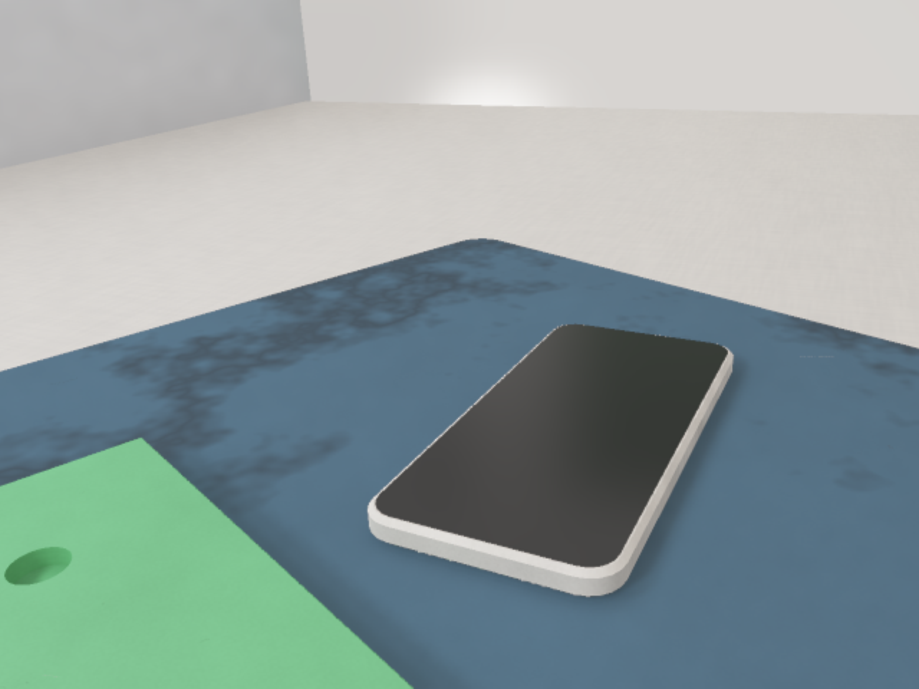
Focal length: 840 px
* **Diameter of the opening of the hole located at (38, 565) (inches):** 0.6 inches
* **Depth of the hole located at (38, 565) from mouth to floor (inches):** 0.2 inches
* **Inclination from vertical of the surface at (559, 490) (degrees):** 90°
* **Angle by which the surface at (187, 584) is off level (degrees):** 0°
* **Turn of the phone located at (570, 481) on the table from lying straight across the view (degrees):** 62°
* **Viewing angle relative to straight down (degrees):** 67°
